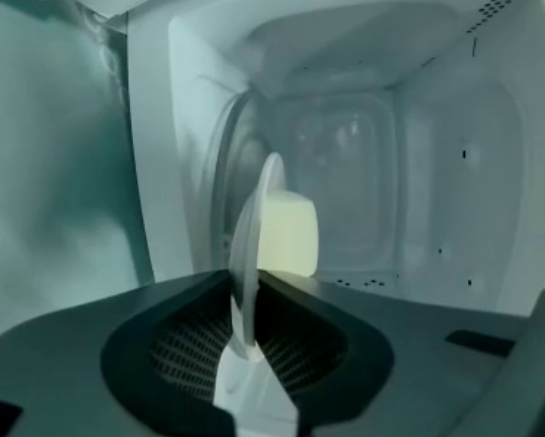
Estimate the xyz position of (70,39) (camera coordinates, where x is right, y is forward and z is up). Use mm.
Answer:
(-94, 56, 78)

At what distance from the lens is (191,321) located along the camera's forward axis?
77mm

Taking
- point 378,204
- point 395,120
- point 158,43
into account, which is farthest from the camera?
point 378,204

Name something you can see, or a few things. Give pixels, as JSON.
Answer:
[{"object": "dish", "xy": [250, 229]}, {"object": "bun", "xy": [290, 232]}]

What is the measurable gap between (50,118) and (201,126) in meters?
0.072

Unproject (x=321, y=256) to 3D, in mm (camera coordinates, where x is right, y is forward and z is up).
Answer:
(77, 360, -60)

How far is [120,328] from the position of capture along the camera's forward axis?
53 millimetres

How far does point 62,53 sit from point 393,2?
0.159m

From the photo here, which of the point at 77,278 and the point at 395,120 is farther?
the point at 395,120

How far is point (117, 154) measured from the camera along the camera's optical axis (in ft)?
0.334

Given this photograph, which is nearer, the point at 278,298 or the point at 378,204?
the point at 278,298

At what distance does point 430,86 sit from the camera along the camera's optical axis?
185 mm

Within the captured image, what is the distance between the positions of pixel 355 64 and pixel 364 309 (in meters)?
0.239

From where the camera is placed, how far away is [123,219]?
4.44 inches

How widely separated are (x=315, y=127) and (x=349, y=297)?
27.1 centimetres

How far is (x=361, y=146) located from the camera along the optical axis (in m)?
0.298

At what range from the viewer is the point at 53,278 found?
0.075 metres

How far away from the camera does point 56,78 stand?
0.058m
